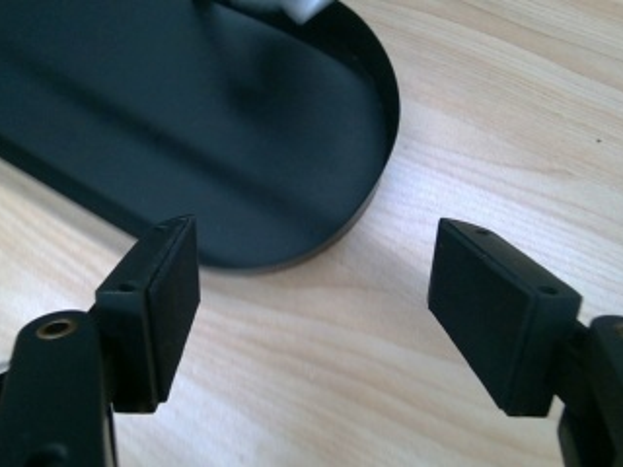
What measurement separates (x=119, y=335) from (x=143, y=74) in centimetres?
20.8

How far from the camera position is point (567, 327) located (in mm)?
74

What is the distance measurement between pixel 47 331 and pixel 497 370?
80 mm

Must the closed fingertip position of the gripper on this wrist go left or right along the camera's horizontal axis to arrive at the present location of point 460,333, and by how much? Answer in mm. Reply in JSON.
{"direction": "right", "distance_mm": 32}

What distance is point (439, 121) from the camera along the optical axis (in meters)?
0.227

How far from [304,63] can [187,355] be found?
0.548 ft

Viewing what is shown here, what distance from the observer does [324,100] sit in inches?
9.02

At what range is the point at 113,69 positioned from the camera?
0.775 feet

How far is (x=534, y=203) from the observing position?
0.216m

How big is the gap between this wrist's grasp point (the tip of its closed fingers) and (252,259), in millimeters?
105

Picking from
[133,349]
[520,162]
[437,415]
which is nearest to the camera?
[133,349]

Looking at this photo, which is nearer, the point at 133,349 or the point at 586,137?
the point at 133,349

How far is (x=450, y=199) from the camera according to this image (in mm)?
218

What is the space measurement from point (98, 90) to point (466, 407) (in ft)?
0.832

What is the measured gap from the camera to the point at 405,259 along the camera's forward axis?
21.2cm

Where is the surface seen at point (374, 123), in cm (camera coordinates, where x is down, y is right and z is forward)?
(-5.8, 3.3, 22.5)

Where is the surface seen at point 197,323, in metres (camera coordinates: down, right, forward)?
(0.045, -0.057, 0.207)

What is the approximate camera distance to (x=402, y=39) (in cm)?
23.8

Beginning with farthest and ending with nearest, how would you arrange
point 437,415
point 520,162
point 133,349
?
point 520,162
point 437,415
point 133,349

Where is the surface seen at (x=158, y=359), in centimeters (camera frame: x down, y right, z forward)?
(2.2, -2.7, 7.3)

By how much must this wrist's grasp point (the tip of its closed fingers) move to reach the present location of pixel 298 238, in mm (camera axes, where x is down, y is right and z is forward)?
(-4, -7, 102)

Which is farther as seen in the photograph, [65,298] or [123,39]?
[123,39]

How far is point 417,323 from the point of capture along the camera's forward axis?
0.205 metres

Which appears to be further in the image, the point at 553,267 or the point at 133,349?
the point at 553,267

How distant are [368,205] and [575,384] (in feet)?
0.500

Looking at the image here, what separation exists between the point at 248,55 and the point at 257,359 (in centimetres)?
16.5

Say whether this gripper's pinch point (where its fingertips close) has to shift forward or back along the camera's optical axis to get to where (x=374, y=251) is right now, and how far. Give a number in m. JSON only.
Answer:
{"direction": "forward", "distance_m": 0.100}
